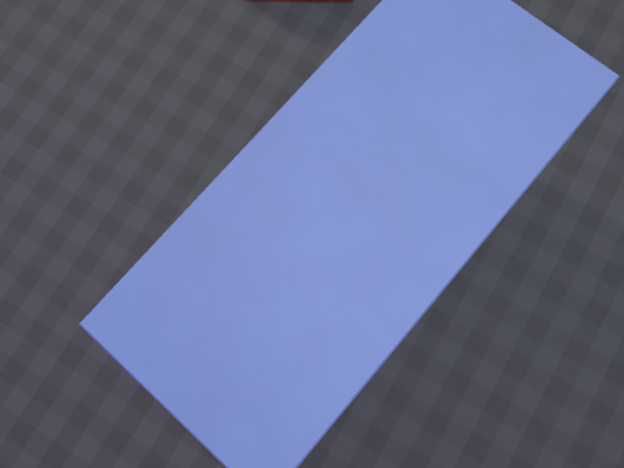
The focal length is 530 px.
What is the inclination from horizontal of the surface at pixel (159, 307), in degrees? 0 degrees.
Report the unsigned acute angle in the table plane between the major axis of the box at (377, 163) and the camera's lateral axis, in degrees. 49 degrees.
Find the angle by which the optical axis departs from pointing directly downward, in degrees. 12 degrees.
